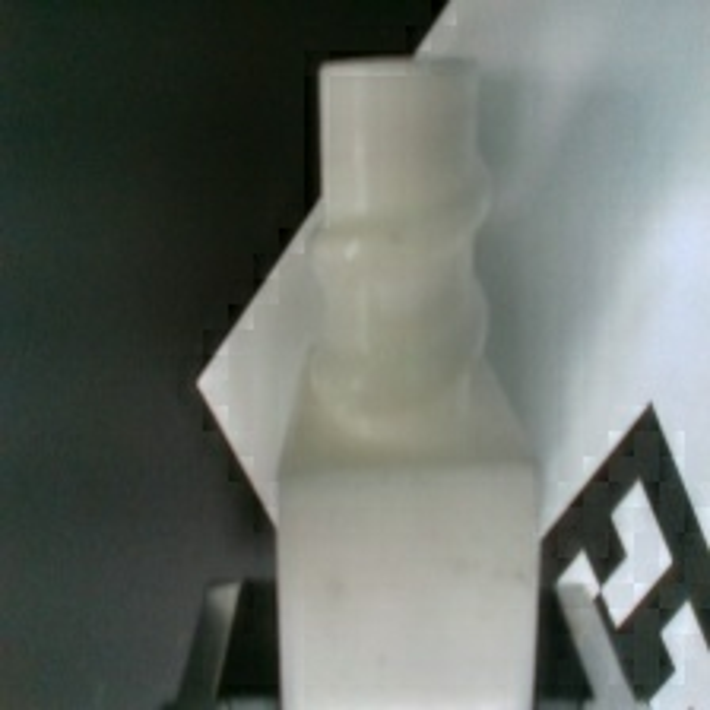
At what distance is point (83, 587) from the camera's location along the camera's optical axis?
10.8 centimetres

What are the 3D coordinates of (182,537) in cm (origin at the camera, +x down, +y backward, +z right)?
(2.2, -10.6, -3.8)

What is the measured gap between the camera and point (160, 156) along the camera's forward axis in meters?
0.096

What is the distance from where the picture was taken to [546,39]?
9.2cm

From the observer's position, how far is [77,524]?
0.106 m

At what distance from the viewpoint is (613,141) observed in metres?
0.095

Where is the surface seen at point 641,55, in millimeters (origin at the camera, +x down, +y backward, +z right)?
(-30, -92, 52)

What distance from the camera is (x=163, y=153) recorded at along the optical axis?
96 millimetres

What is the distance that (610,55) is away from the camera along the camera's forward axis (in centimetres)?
9.2

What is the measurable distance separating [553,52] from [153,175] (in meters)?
0.076

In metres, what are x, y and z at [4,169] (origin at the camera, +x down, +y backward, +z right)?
(-0.019, -0.095, -0.068)

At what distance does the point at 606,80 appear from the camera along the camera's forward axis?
9.3 cm

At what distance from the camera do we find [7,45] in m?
0.093
